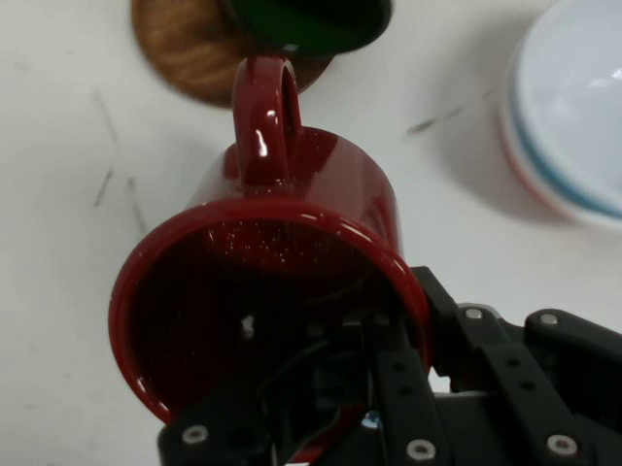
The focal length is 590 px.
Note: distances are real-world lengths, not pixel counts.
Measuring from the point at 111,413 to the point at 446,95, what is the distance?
1.016 ft

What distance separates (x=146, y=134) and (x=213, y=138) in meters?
0.044

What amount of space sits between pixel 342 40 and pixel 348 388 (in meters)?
0.258

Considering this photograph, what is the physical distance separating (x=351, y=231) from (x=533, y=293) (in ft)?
0.964

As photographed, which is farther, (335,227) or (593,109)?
(593,109)

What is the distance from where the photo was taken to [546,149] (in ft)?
1.191

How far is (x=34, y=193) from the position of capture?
389 millimetres

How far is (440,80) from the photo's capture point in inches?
16.31

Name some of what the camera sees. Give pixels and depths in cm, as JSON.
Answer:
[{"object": "red mug", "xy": [282, 252], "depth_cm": 22.4}, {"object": "green mug", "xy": [311, 21], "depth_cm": 35.4}]

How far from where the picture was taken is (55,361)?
382 millimetres

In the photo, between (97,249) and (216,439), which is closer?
(216,439)

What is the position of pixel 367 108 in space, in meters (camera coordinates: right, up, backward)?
(0.039, 0.086, -0.409)

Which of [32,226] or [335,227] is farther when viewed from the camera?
[32,226]

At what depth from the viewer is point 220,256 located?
224 millimetres

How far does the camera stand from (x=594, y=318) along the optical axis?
0.402m

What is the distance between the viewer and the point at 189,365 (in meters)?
0.201

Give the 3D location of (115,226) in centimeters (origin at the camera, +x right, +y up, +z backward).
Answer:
(-13.0, 0.4, -39.0)

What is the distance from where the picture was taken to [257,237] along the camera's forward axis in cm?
22.2
